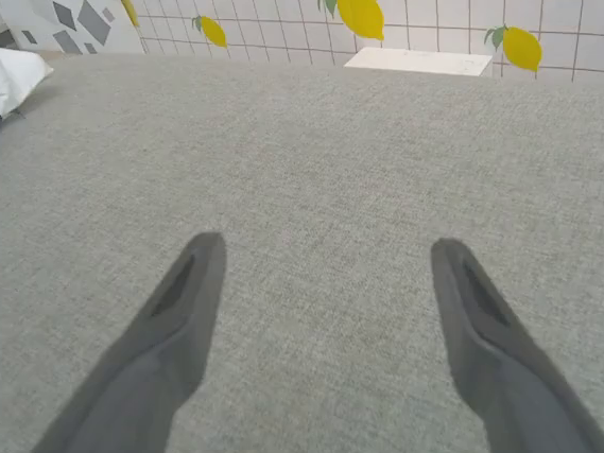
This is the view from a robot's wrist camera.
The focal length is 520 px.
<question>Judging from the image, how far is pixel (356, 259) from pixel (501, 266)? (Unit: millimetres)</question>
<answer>about 47 millimetres</answer>
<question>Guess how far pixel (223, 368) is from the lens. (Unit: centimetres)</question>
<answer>about 15.8 centimetres</answer>
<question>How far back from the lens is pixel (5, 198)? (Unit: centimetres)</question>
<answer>about 26.3 centimetres</answer>
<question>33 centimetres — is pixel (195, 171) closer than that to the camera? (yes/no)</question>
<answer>yes</answer>
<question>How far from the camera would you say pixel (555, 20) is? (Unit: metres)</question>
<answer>about 0.684 metres</answer>
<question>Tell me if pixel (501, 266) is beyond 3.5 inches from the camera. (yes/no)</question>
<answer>yes</answer>
